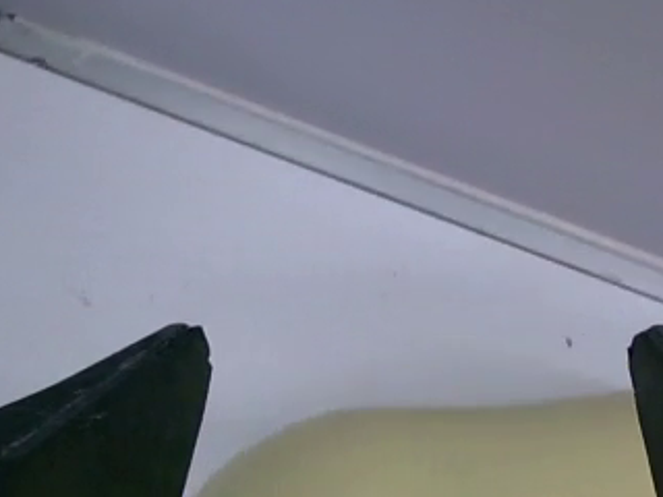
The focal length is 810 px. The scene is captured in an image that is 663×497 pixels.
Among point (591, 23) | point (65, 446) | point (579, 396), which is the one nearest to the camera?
point (65, 446)

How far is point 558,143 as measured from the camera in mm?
495

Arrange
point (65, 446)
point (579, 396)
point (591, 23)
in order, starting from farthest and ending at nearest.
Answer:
point (579, 396), point (591, 23), point (65, 446)

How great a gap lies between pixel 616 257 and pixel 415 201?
15.3cm

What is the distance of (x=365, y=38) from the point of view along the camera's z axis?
0.47m

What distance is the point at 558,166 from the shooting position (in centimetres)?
51.7

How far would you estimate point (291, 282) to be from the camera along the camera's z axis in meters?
0.52

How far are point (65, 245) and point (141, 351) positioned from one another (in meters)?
0.39

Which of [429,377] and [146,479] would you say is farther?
[429,377]

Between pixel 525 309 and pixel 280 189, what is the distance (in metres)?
0.18

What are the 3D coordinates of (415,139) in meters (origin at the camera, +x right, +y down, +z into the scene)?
(0.057, -0.073, 0.545)

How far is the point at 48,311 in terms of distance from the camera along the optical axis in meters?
0.49

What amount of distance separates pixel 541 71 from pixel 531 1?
5.3 cm

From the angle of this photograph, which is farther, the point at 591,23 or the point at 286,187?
the point at 286,187

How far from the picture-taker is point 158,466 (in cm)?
13.1

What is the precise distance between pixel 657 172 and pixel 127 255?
0.33 metres

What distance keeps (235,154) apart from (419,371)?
187 mm

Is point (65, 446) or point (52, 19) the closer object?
point (65, 446)

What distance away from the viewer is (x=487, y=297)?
0.53m

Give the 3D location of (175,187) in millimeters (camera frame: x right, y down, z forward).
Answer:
(-97, -39, 531)

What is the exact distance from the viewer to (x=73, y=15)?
556 millimetres

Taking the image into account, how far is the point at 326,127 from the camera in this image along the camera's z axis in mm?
565

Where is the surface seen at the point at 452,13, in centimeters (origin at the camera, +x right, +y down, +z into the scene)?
(6.5, -12.6, 42.8)
